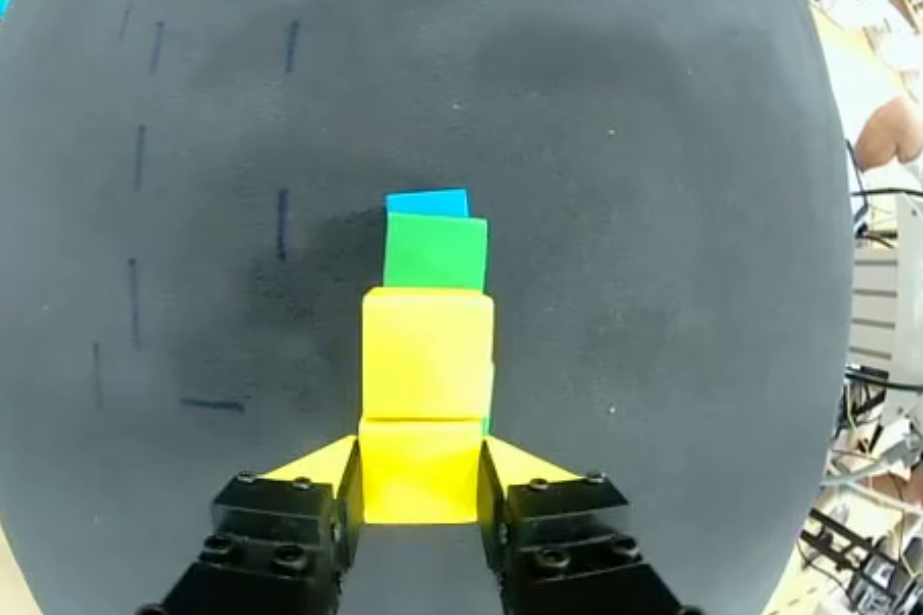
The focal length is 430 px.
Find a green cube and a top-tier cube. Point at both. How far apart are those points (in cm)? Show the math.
Green cube: at (435, 251), depth: about 12.7 cm
Top-tier cube: at (420, 487), depth: about 10.7 cm
Gap across the image: about 6.5 cm
Depth gap = 12.7 - 10.7 = 2.0 cm
Distance = sqrt(gap across the image^2 + depth gap^2) = sqrt(6.5^2 + 2.0^2) = 6.8 cm
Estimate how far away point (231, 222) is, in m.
0.18
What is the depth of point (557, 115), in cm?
18.6
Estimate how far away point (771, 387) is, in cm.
19.3
